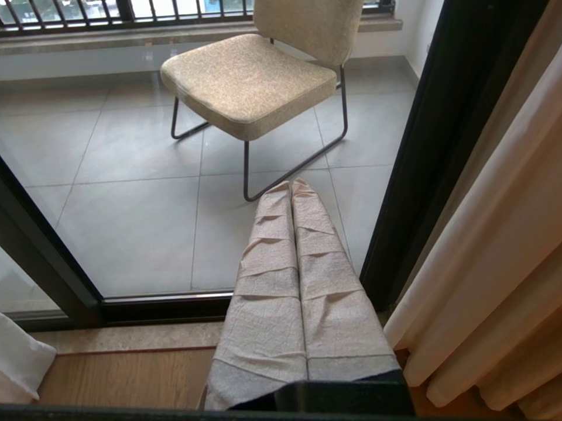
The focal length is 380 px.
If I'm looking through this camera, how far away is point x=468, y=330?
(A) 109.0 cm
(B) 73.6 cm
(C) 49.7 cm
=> B
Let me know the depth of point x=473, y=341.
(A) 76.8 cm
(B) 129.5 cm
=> A
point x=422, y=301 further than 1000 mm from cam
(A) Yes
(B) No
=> B
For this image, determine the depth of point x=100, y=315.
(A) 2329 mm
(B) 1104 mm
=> B
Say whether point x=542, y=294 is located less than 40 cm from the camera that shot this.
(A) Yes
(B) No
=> B
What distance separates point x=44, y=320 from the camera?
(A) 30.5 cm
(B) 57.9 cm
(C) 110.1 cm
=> C
